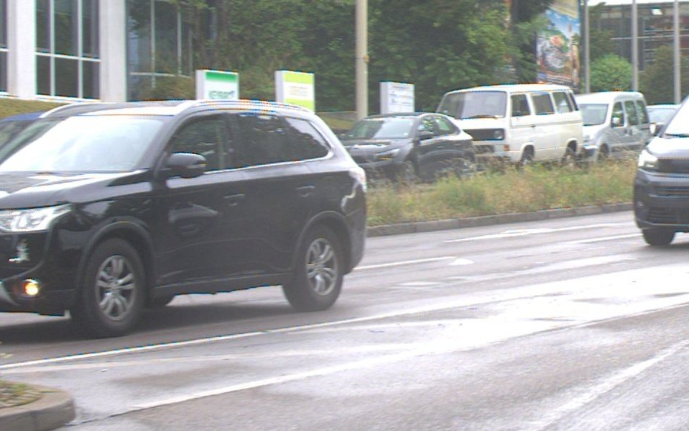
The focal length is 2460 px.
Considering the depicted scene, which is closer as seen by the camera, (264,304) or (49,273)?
(49,273)

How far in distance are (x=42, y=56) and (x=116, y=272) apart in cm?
3187

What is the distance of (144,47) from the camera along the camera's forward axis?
51.8 metres

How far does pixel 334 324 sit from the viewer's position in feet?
58.5

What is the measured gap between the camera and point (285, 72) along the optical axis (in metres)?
52.5

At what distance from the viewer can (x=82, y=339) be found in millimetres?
16813

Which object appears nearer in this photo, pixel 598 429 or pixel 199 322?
pixel 598 429

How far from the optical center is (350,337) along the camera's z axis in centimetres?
1668

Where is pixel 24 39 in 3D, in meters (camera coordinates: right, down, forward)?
(-6.21, -3.37, 47.92)

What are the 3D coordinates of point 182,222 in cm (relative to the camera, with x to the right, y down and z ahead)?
(-114, 5, 1748)

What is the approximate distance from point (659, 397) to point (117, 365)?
11.5ft

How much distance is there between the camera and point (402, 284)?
73.0ft

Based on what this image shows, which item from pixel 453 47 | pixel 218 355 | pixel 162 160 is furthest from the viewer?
pixel 453 47

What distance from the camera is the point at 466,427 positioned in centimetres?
1206

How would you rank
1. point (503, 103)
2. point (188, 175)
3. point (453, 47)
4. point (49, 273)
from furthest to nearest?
point (453, 47) → point (503, 103) → point (188, 175) → point (49, 273)

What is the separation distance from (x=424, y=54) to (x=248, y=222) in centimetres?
4130

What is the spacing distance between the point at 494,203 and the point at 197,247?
58.5ft

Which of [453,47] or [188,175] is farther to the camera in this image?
[453,47]

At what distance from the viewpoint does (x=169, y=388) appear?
13493 millimetres

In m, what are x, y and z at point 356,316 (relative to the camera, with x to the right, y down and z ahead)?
(0.09, 0.75, 18.48)

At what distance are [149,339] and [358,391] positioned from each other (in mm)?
3769

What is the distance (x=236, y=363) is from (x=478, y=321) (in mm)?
3529

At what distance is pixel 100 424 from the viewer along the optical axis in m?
12.1
